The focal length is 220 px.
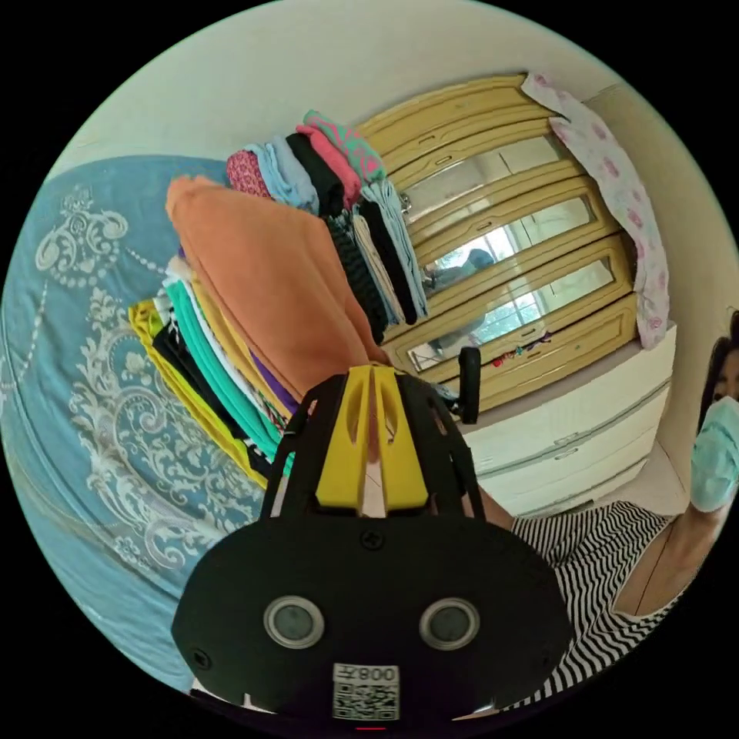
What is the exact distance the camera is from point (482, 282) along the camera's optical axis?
1352 millimetres

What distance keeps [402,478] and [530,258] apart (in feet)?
5.855

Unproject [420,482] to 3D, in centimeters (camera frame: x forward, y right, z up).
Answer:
(6.7, 1.6, -3.6)

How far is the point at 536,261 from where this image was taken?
3.764 ft

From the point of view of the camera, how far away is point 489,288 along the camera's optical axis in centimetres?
135.7

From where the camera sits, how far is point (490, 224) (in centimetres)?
108.6

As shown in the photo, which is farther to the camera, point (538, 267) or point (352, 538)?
point (538, 267)

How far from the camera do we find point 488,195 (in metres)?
0.960

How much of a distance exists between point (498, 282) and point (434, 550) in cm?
171.6

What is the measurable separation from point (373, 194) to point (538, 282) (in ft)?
4.465

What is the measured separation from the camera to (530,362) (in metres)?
1.548

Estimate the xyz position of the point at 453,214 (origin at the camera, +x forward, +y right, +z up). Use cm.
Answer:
(110.8, 52.5, 104.6)

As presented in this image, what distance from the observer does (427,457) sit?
74 millimetres

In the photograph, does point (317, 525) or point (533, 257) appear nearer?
point (317, 525)

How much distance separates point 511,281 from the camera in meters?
1.283

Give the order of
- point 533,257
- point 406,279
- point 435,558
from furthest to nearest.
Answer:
point 533,257
point 406,279
point 435,558

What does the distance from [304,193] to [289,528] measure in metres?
1.030

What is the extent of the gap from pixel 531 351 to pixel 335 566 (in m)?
1.986

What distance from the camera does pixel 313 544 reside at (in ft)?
0.148

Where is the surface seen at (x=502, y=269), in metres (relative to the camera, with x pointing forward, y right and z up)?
(1.262, 0.920, 0.755)

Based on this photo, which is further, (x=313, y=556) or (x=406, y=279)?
(x=406, y=279)

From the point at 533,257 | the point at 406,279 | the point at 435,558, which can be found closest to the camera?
the point at 435,558
